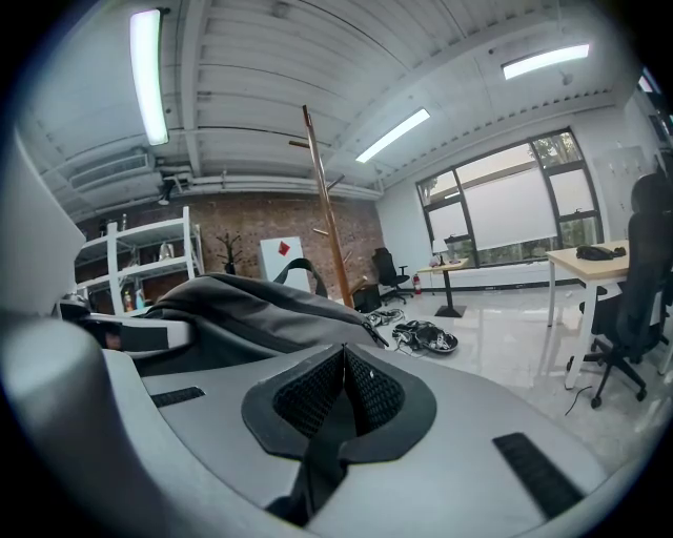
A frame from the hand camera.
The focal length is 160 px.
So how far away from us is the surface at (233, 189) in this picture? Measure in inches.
~72.3 in
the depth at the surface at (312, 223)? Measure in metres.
~2.802 m
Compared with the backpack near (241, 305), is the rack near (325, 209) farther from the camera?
Yes
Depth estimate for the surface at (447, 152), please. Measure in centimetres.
~226.6 cm
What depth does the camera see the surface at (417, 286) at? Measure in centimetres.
~327.2 cm
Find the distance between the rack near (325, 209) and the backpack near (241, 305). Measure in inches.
~17.5 in
